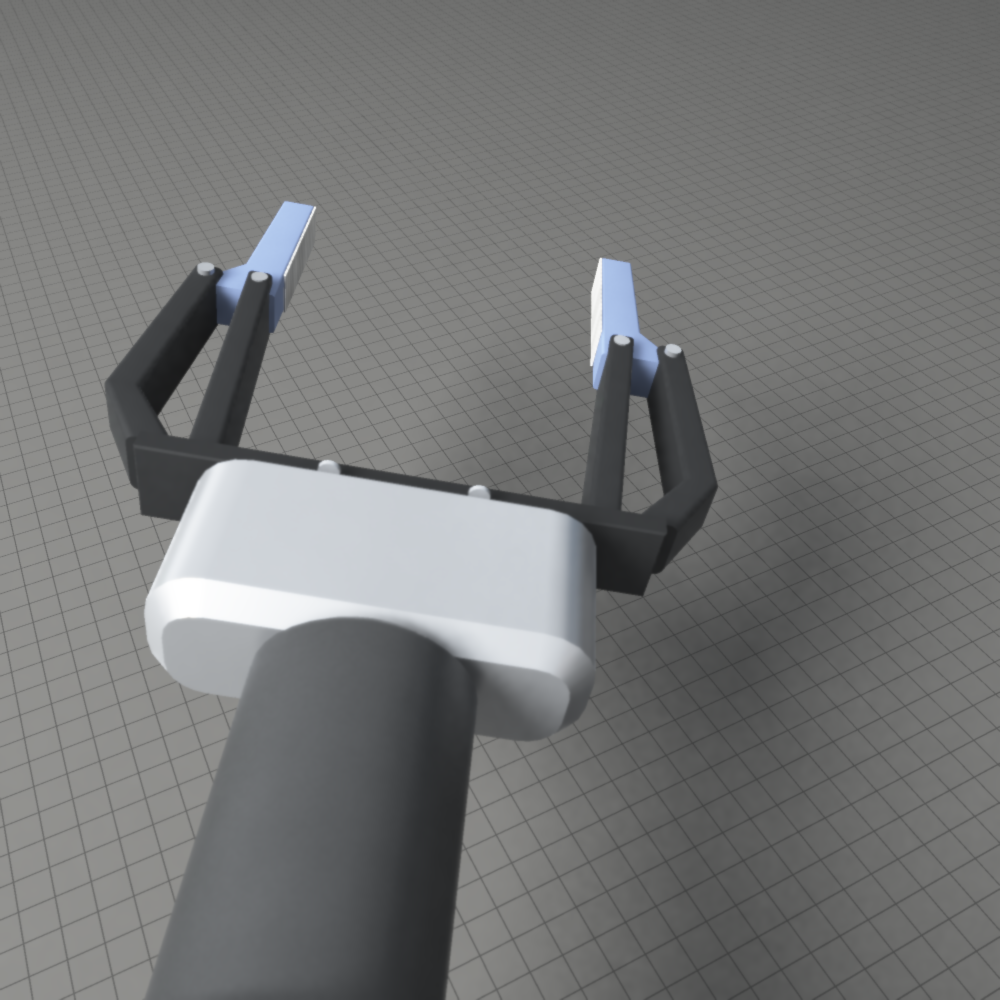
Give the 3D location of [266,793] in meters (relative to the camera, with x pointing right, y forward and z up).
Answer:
(-0.037, 0.163, -0.046)

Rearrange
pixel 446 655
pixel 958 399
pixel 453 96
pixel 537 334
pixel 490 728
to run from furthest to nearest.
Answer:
pixel 453 96, pixel 537 334, pixel 958 399, pixel 490 728, pixel 446 655

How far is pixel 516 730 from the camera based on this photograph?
213mm

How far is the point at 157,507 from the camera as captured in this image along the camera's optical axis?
0.790 ft

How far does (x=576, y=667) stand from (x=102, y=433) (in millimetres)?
290

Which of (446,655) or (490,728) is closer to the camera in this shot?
(446,655)

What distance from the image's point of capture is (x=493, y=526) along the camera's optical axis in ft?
0.718

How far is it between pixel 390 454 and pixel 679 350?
6.01 inches

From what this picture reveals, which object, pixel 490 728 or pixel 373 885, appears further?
pixel 490 728

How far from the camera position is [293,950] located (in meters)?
0.143

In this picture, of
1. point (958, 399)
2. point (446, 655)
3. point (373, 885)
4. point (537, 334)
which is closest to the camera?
point (373, 885)

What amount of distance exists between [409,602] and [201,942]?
7.3cm

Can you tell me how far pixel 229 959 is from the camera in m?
0.143

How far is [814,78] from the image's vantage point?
0.702 metres

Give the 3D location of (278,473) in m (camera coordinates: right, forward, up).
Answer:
(-0.047, 0.220, 0.006)

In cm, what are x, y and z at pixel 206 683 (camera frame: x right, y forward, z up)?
(-6.0, 21.0, -3.7)

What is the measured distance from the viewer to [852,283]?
0.504m

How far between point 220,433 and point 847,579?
0.225 m

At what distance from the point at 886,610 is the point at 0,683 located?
11.46 inches

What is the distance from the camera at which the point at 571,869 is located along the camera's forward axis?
0.919 ft

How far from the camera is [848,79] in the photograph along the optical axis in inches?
27.57

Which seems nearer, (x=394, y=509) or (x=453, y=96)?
(x=394, y=509)

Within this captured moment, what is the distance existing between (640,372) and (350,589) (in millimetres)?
131
